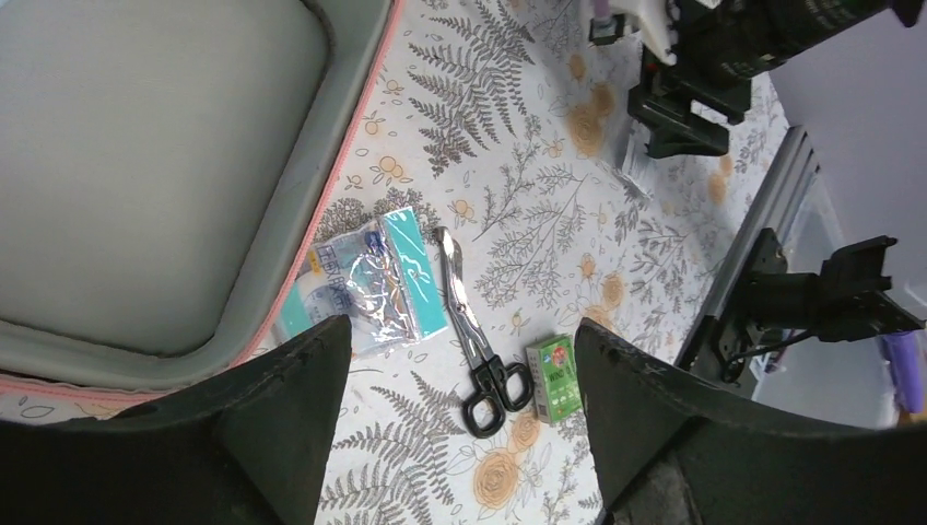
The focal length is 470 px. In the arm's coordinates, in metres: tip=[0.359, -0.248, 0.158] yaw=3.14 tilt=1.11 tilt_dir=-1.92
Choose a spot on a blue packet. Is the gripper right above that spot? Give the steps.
Blue packet: at (365, 278)
Where the gripper would land: (320, 326)
Error right in the image ≈ 0.020 m
Error up in the image ≈ 0.027 m
Image right, in the arm's axes = (cos(yaw), sin(yaw)) = (cos(3.14), sin(3.14)) = (-1.000, 0.002)
Image up, in the arm's axes = (-sin(yaw), cos(yaw)) = (-0.002, -1.000)
Move = error right * image right + error up * image up = 0.020 * (-1.000, 0.002) + 0.027 * (-0.002, -1.000) = (-0.020, -0.027) m
Target = tip + move = (0.359, -0.248) + (-0.020, -0.027) = (0.339, -0.275) m
Distance to move = sqrt((-0.020)^2 + (-0.027)^2) = 0.034 m
Lined up (within 0.02 m)? 0.034 >= 0.02, so no
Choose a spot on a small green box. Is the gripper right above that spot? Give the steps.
Small green box: at (551, 363)
Where the gripper would land: (320, 326)
Error right in the image ≈ 0.168 m
Error up in the image ≈ -0.027 m
Image right, in the arm's axes = (cos(yaw), sin(yaw)) = (cos(3.14), sin(3.14)) = (-1.000, 0.002)
Image up, in the arm's axes = (-sin(yaw), cos(yaw)) = (-0.002, -1.000)
Move = error right * image right + error up * image up = 0.168 * (-1.000, 0.002) + (-0.027) * (-0.002, -1.000) = (-0.168, 0.027) m
Target = tip + move = (0.359, -0.248) + (-0.168, 0.027) = (0.191, -0.221) m
Distance to move = sqrt((-0.168)^2 + 0.027^2) = 0.170 m
Lined up (within 0.02 m)? 0.170 >= 0.02, so no
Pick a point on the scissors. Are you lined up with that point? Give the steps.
Scissors: at (491, 374)
Where the gripper would land: (320, 326)
Error right in the image ≈ 0.122 m
Error up in the image ≈ -0.033 m
Image right, in the arm's axes = (cos(yaw), sin(yaw)) = (cos(3.14), sin(3.14)) = (-1.000, 0.002)
Image up, in the arm's axes = (-sin(yaw), cos(yaw)) = (-0.002, -1.000)
Move = error right * image right + error up * image up = 0.122 * (-1.000, 0.002) + (-0.033) * (-0.002, -1.000) = (-0.122, 0.033) m
Target = tip + move = (0.359, -0.248) + (-0.122, 0.033) = (0.237, -0.215) m
Distance to move = sqrt((-0.122)^2 + 0.033^2) = 0.126 m
Lined up (within 0.02 m)? 0.126 >= 0.02, so no
